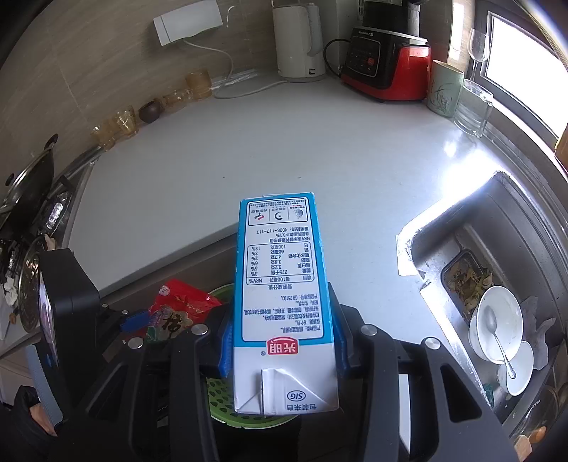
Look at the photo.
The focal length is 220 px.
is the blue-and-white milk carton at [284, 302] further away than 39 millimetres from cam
yes

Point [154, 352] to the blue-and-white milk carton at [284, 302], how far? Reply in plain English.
~56 millimetres

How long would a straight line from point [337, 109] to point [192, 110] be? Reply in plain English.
That's roughly 391 millimetres.

